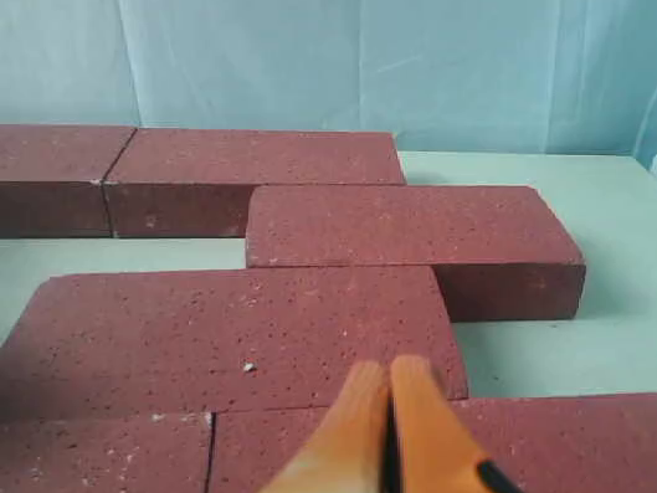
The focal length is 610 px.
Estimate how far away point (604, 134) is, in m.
0.709
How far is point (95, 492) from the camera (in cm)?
25.0
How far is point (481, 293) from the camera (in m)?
0.424
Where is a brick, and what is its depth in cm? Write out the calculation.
Location: (180, 181)
Opposite edges: (107, 183), (404, 183)
Size in the image = 404 - 107 = 297 px
Physical size ~ 23.0 cm
Depth = focal length * physical size / size in the image = 610 * 23.0 / 297 = 47.2 cm
